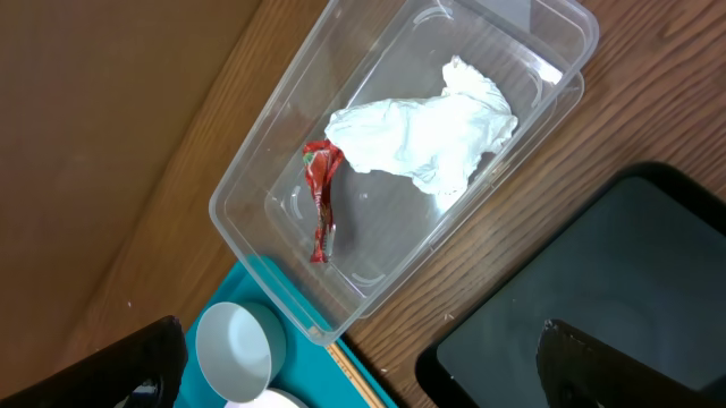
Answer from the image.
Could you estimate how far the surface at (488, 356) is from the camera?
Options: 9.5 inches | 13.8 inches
13.8 inches
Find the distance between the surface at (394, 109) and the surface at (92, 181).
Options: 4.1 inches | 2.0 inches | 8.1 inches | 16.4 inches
16.4 inches
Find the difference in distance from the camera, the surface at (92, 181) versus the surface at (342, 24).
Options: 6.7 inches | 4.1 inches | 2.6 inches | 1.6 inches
6.7 inches
